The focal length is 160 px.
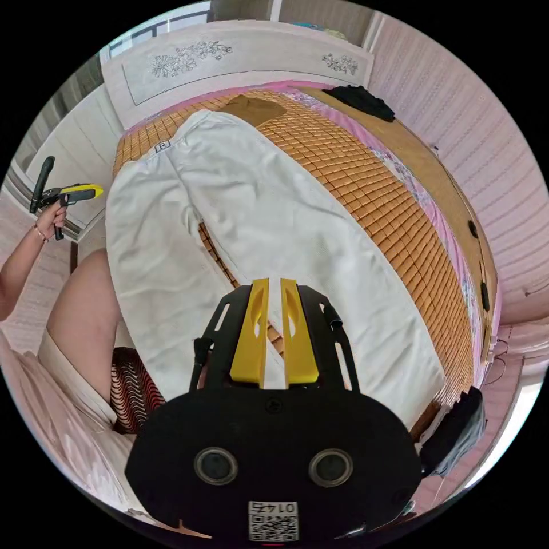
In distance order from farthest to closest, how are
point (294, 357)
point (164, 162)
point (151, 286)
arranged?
point (164, 162), point (151, 286), point (294, 357)

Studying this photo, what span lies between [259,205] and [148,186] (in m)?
0.288

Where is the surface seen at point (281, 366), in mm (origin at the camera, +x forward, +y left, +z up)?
(231, -8, -135)

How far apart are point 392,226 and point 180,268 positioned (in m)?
0.476

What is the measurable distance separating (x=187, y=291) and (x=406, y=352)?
0.458 meters

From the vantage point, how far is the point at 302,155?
1.117 feet

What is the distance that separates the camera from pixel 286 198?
0.999 ft

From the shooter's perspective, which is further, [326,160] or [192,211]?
[326,160]

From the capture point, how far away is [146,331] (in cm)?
21.1

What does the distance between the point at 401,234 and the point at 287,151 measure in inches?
14.20

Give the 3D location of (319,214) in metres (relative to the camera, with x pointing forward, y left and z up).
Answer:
(0.305, -0.089, 0.135)

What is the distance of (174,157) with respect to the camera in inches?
11.77

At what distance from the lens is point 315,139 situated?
1.211 ft

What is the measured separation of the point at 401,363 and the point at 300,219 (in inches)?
14.91

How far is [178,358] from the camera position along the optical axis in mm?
212

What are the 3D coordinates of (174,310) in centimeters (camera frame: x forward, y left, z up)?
(22.9, 16.7, -4.9)

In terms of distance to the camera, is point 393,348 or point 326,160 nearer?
point 393,348

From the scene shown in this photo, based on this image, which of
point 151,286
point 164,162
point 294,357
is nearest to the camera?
point 294,357

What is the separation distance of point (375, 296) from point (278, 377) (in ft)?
0.775

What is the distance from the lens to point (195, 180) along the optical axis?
0.288m

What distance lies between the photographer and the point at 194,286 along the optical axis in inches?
9.59

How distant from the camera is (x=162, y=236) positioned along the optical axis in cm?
25.4

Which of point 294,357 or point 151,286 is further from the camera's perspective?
point 151,286
